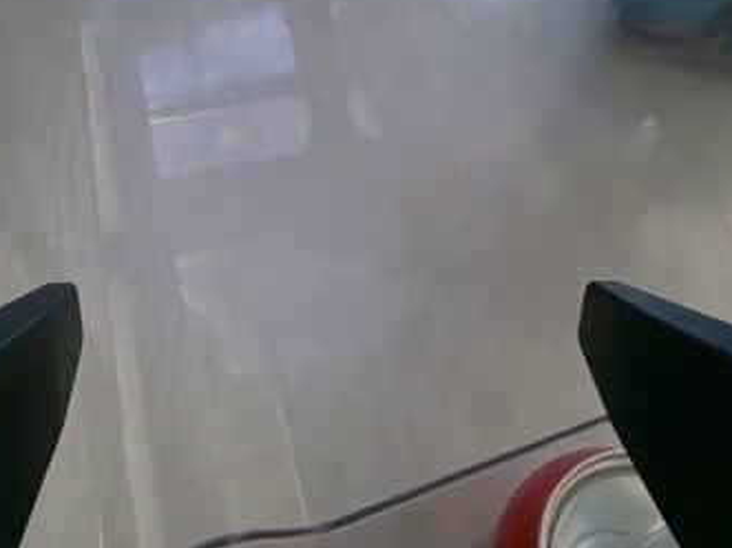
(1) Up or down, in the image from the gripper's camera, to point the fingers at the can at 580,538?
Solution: down
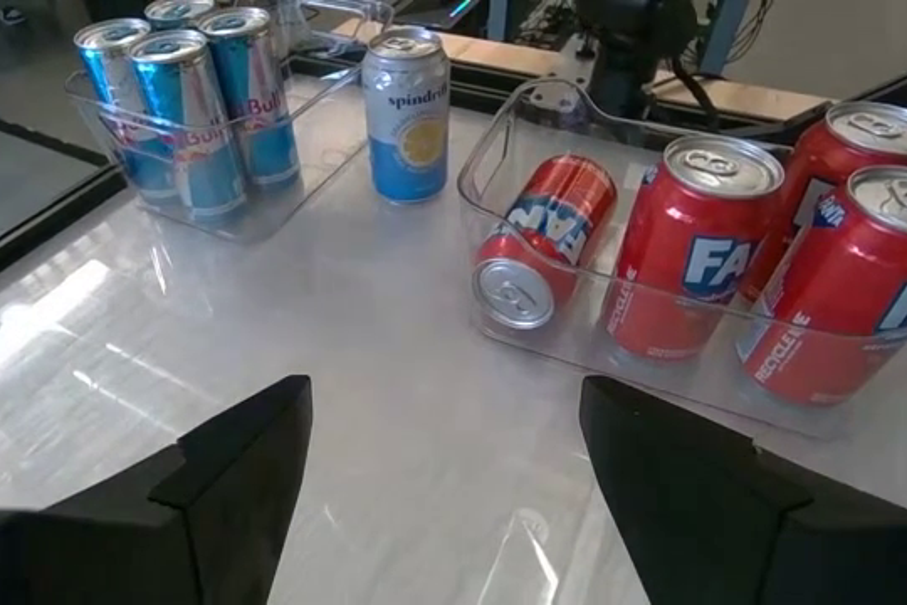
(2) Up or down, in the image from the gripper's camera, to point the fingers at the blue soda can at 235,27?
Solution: up
